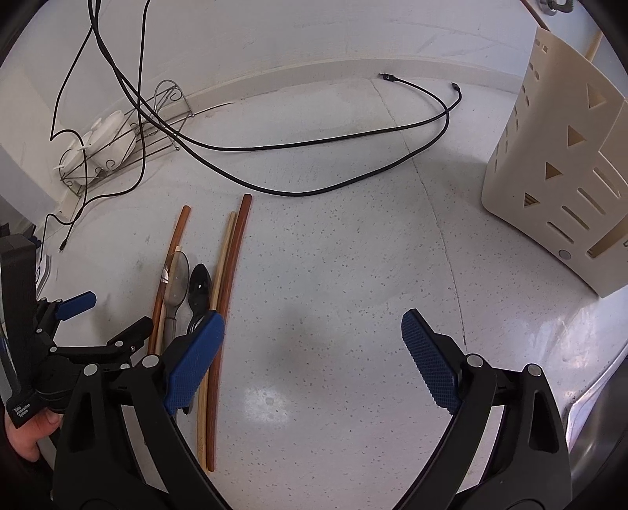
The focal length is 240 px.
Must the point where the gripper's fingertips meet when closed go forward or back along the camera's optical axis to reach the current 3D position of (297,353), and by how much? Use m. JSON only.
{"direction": "forward", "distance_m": 0.027}

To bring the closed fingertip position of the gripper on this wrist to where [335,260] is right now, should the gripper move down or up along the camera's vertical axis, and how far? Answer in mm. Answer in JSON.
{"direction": "up", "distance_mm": 27}

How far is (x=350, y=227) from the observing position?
0.193m

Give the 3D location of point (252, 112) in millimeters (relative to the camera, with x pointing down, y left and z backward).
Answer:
(-191, 85, -296)

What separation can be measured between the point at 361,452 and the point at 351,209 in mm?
190

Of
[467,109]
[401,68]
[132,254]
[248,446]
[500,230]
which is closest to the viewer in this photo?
[248,446]

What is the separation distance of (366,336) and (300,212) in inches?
4.53

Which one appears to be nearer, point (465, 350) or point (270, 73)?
point (465, 350)

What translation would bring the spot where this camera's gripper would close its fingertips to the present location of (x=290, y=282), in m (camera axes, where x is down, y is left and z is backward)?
(-0.010, 0.017, -0.052)

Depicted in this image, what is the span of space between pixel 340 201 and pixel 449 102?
242 mm

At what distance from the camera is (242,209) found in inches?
8.30

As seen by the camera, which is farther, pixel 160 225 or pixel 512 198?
pixel 160 225

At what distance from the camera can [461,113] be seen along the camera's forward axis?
0.243m

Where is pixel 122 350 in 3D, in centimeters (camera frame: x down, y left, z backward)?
(7.5, 13.7, -12.2)

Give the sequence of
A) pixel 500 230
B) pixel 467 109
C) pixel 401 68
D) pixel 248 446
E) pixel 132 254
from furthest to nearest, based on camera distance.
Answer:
pixel 401 68 → pixel 467 109 → pixel 132 254 → pixel 500 230 → pixel 248 446

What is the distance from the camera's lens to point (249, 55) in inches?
10.40

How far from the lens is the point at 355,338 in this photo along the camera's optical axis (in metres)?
0.156

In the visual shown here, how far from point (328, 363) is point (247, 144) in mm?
248

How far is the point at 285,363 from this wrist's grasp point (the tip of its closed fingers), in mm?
55

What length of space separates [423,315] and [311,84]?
13.68 inches

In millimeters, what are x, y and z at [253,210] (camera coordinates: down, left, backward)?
(-34, 54, -216)

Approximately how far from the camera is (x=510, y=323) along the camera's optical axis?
13.5 cm

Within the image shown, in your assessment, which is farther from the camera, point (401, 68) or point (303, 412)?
point (401, 68)

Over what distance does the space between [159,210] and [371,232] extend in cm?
23.6

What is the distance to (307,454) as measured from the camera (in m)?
0.122

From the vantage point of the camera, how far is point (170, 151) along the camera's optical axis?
29.6 centimetres

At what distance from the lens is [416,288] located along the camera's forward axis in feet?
0.536
